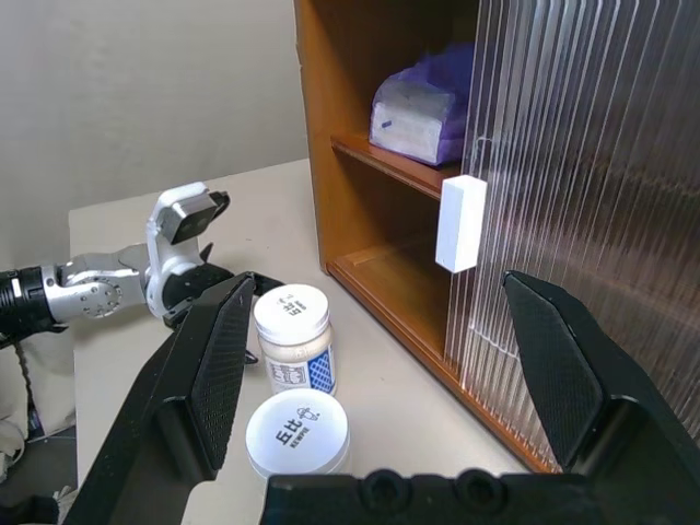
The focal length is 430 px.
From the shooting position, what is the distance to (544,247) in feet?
0.690

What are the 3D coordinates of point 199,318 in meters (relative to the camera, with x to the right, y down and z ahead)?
(-0.028, 0.011, 0.084)

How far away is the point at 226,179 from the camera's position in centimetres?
70.7

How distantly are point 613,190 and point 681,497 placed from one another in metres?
0.144

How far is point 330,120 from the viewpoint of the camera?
1.230 feet

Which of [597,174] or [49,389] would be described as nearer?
[597,174]

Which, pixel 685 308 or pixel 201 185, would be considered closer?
pixel 685 308

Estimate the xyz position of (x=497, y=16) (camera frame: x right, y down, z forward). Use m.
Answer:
(0.069, -0.111, 0.194)

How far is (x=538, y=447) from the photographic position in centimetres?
25.2

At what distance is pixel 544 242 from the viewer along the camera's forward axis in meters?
0.209

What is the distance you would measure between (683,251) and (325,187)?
28.9 centimetres

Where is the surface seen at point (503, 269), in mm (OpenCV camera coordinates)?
(87, 4, 236)

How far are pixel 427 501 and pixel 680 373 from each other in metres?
0.170

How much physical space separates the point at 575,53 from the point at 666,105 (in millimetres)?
41

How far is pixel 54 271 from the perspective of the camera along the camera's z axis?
1.223ft

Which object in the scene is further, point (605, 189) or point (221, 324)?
point (605, 189)

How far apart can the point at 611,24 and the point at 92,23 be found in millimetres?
921

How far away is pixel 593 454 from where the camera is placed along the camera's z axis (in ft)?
0.239

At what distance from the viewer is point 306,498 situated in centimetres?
6.0

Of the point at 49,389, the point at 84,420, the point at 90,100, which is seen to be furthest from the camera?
the point at 49,389

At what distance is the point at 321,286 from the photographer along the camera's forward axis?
0.443m

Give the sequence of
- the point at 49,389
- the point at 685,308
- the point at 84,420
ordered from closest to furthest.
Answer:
the point at 685,308
the point at 84,420
the point at 49,389
